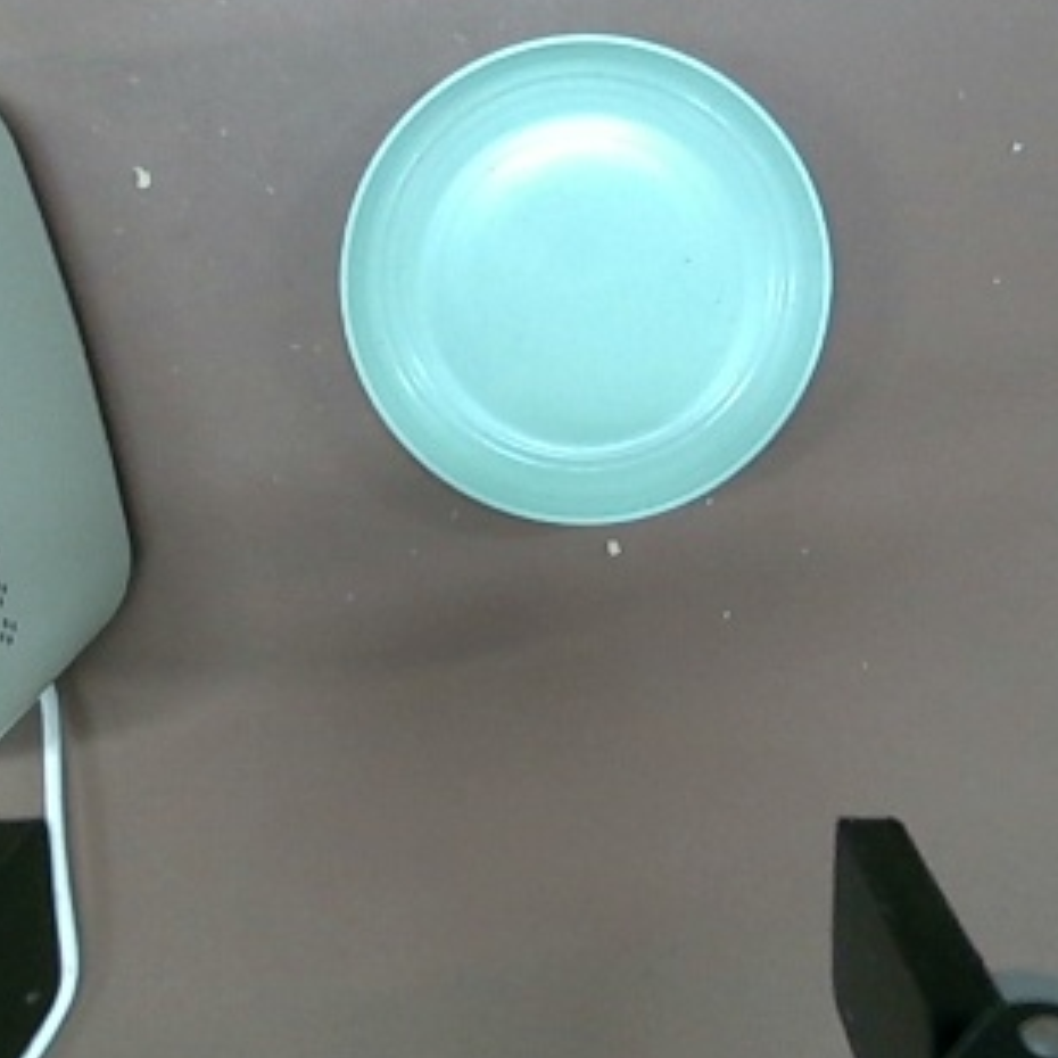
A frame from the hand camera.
Determine whether the blue plate at 585,261 is wider than 110 mm. Answer: yes
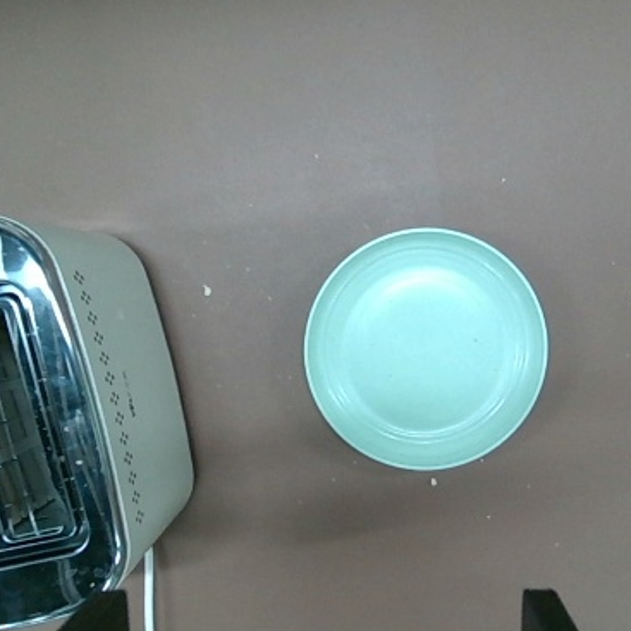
Determine whether the mint-green plate is wider than 390 mm. Answer: no
